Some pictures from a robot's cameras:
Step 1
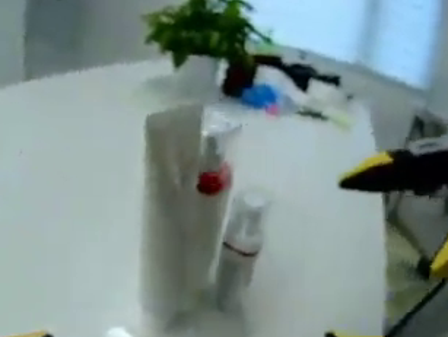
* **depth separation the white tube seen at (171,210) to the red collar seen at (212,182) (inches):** 1.7
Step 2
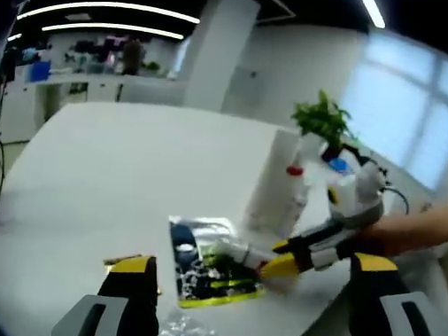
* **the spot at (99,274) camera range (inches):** 6.7
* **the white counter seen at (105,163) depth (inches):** 15.0
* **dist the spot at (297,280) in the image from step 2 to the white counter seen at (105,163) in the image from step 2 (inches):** 18.1
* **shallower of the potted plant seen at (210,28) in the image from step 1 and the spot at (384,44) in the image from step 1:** potted plant seen at (210,28) in the image from step 1
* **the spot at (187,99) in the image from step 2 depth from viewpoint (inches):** 107.3
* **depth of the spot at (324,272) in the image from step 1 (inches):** 13.4
